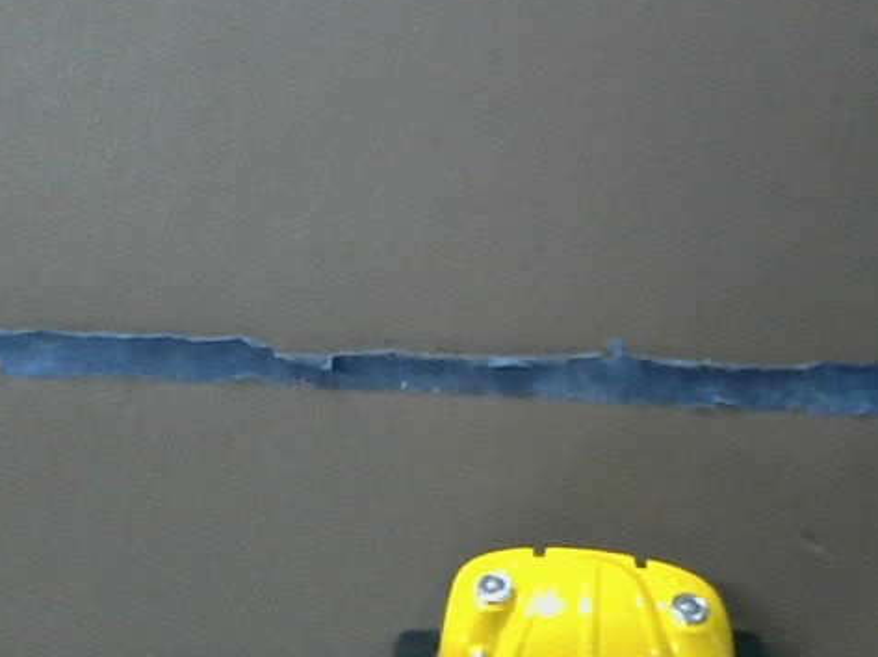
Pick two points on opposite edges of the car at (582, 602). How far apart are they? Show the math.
Real size ≈ 4.4 cm
Opposite edges: (448, 602), (721, 602)
Apparent size = 721 − 448 = 273 px
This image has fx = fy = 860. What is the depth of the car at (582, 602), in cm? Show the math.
Depth = focal length × real size / apparent size = 860 × 4.4 / 273 = 13.9 cm
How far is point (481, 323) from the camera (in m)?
0.165
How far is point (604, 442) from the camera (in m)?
0.160
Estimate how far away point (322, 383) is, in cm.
16.5
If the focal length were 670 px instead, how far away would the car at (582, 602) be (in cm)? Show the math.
Depth = focal length × real size / apparent size = 670 × 4.4 / 273 = 10.8 cm
